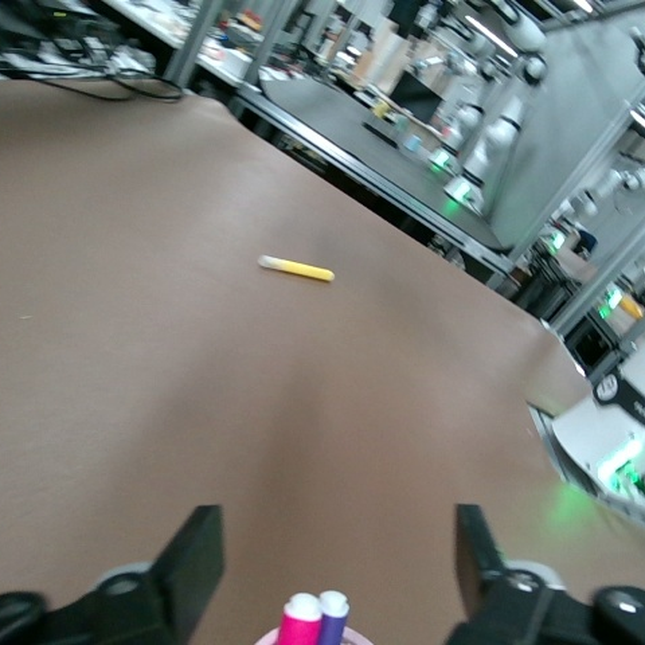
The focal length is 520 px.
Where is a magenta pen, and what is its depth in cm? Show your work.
Position in the image: (303, 612)
Endpoints: (282, 617), (319, 624)
Size in the image = sqrt((319 - 282)^2 + (624 - 617)^2) = 38 px
Real size ≈ 1.2 cm
Depth = focal length * real size / size in the image = 520 * 1.2 / 38 = 16.4 cm
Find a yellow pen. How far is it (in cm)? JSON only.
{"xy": [269, 262], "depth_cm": 73.5}
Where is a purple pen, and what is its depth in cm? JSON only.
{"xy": [332, 601], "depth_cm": 18.1}
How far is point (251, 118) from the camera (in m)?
1.88
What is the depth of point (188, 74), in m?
1.22
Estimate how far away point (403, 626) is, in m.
0.38
